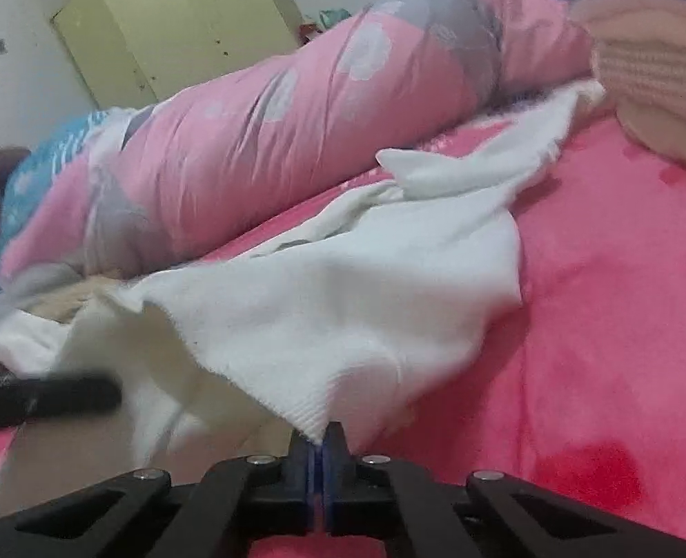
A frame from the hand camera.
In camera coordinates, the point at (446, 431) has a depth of 22.7 centimeters.
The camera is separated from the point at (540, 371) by 23.3 centimeters.
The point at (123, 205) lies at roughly 74.4 centimeters from the camera.
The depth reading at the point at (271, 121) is 73.5 centimeters.
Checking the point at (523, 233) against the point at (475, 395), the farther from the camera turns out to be the point at (523, 233).
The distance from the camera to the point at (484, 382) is 24.6 centimeters.
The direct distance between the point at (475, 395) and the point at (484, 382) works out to 0.9 centimeters.
